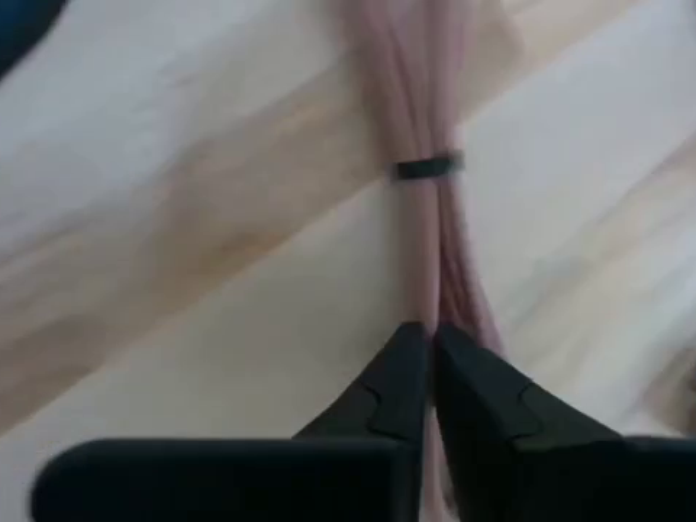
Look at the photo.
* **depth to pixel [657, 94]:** 132 mm
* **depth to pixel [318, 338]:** 108 mm
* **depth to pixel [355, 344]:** 111 mm
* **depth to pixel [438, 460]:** 112 mm
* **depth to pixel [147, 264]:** 99 mm
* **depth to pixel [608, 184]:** 128 mm
